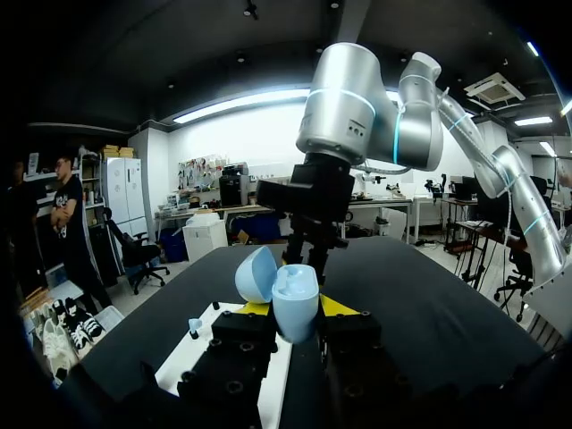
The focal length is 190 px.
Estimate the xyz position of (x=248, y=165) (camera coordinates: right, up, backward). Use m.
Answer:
(-0.854, 1.010, -3.033)

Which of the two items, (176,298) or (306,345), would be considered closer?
(306,345)

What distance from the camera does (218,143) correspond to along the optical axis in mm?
3008

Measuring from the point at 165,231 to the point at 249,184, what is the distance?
5.914ft

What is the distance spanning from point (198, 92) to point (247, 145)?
1.440 m

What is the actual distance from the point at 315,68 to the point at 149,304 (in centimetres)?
336.4

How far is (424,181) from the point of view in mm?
2701

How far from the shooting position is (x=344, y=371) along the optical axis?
0.171 ft

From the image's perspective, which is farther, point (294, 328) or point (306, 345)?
point (306, 345)

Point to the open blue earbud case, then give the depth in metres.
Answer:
(288, 296), 0.093 metres

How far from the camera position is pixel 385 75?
85.25 inches

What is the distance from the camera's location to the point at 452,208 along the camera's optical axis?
7.771 ft

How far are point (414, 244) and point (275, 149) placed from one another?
8.928 feet

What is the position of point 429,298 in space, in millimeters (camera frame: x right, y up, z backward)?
(234, -133, -261)

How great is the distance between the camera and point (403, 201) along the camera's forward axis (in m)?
2.112

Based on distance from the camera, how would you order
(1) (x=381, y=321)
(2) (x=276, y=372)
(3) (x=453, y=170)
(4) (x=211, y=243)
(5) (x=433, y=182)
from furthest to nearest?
1. (3) (x=453, y=170)
2. (5) (x=433, y=182)
3. (4) (x=211, y=243)
4. (1) (x=381, y=321)
5. (2) (x=276, y=372)

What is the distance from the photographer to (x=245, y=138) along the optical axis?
2963 millimetres

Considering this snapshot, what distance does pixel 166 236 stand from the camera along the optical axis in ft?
8.289
